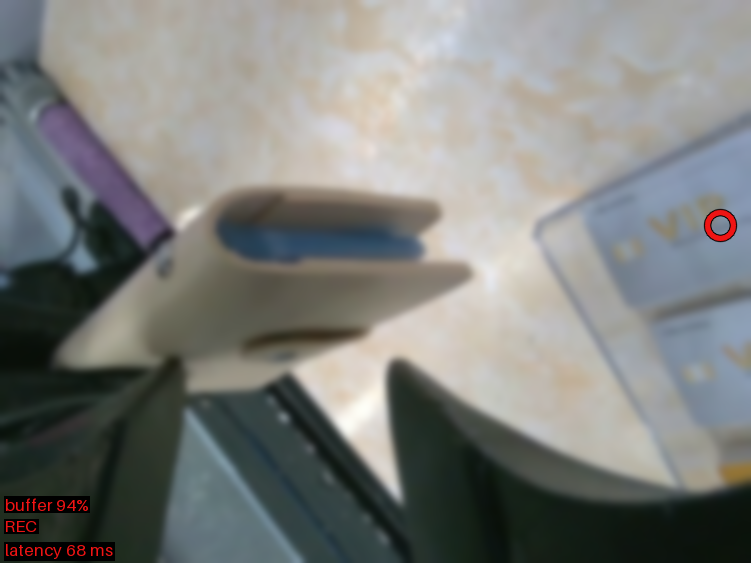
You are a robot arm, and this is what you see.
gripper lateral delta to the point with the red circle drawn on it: Right 177 mm.
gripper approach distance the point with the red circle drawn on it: 79 mm.
